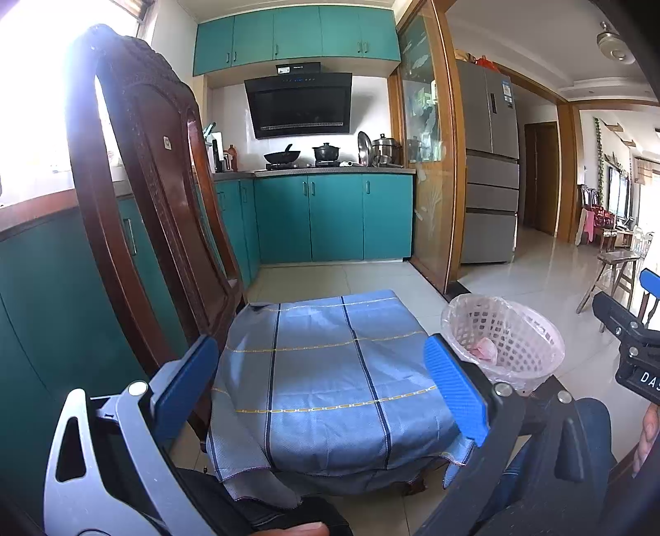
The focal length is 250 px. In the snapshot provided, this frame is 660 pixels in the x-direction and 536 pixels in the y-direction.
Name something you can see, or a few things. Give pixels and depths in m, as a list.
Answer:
- dark wooden chair (156, 197): 0.289 m
- blue cloth (330, 370): 0.422 m

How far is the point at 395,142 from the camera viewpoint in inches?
83.30

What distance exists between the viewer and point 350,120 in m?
2.203

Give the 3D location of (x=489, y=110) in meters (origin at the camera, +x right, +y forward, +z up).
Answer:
(1.452, 1.505, 1.332)

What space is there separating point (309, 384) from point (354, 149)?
7.540 feet

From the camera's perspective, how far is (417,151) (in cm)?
181.2

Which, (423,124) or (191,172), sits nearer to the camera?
(191,172)

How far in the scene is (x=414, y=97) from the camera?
1664 millimetres

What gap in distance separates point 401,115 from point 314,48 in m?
1.023

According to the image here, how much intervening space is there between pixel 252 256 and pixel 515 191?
7.814 feet

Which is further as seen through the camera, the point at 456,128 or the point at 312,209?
the point at 312,209

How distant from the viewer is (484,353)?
1.551 feet

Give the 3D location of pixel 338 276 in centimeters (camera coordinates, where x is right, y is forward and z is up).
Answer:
(13.5, 191.7, -8.2)

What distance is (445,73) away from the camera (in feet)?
3.570

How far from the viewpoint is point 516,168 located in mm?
1669

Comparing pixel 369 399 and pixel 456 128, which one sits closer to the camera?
pixel 369 399

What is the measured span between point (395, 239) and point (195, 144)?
1.844 metres

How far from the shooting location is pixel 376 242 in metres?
2.079
